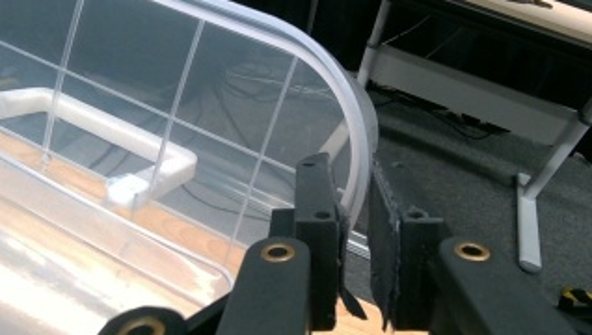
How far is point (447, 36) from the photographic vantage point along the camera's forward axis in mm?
1582

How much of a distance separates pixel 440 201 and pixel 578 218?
57.6cm

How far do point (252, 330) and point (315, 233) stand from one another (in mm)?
28

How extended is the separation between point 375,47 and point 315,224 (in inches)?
57.13

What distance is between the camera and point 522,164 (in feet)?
5.635

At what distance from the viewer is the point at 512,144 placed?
1.829 m

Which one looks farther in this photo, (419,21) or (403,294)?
(419,21)

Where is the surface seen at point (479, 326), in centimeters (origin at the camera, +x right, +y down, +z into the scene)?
(2.5, 2.2, 5.5)

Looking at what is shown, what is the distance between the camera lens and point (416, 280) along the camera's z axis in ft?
0.259

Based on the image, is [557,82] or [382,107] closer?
[557,82]

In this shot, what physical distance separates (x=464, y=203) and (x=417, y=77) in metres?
0.499

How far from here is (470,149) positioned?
5.715ft

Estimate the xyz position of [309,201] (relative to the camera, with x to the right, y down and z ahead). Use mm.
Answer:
(3, 7, 87)

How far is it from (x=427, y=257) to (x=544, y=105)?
153.5 cm

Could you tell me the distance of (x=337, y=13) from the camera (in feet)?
6.026

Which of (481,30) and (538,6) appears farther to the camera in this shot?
(538,6)

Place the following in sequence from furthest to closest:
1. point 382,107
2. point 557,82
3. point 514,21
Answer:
point 382,107, point 557,82, point 514,21

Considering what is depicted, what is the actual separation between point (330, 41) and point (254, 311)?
1.983 metres

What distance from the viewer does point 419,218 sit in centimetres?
7.7

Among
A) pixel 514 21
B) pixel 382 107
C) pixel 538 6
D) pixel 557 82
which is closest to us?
pixel 514 21

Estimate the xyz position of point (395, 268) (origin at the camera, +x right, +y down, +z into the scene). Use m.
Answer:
(0.020, 0.020, 0.079)

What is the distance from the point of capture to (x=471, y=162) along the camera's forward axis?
1666 mm

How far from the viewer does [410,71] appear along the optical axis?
1.465 meters
